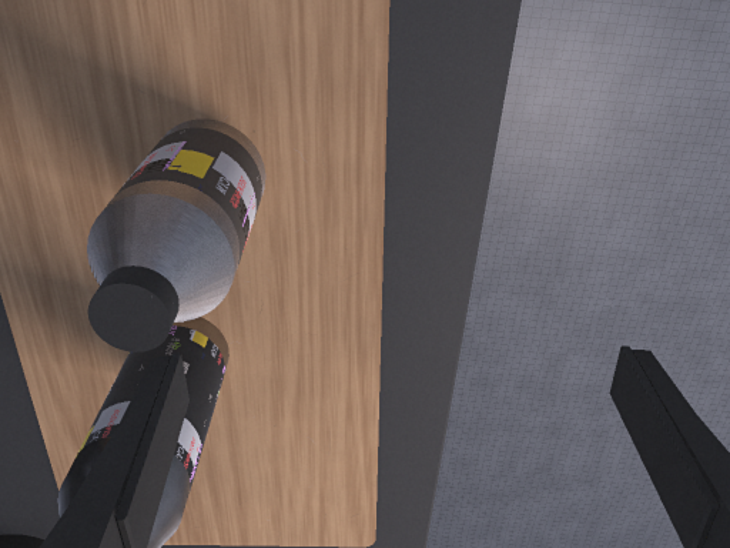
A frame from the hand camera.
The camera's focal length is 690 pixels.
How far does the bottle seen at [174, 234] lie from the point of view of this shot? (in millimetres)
268 millimeters
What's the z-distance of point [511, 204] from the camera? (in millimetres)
1267 millimeters
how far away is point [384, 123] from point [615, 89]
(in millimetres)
930 millimeters
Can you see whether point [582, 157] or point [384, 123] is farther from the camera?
Point [582, 157]
